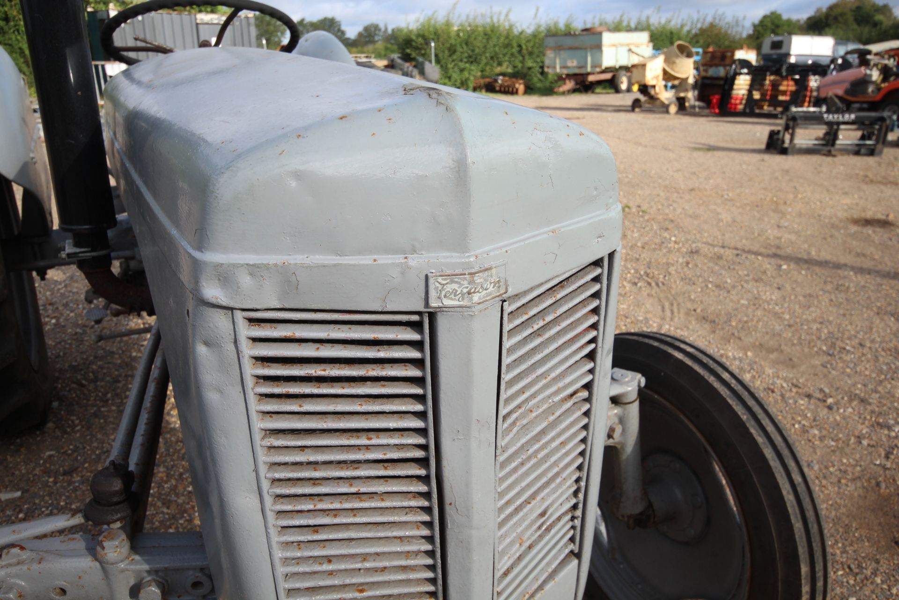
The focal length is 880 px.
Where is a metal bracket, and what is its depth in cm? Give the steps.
Pixel: (628, 448)
Opposite edges: (620, 369), (633, 527)
Apparent size = sqrt((633 - 620)**2 + (527 - 369)**2) = 159 px
Physical size ~ 22.9 cm
Depth = focal length * physical size / apparent size = 880 * 22.9 / 159 = 126.7 cm
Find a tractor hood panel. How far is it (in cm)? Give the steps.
Pixel: (346, 174)
Opposite edges: (109, 152), (616, 202)
Apparent size = sqrt((616 - 109)**2 + (202 - 152)**2) = 509 px
Physical size ~ 65.1 cm
Depth = focal length * physical size / apparent size = 880 * 65.1 / 509 = 112.6 cm
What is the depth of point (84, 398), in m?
1.516
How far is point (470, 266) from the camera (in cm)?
112.6
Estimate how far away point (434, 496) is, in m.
1.149
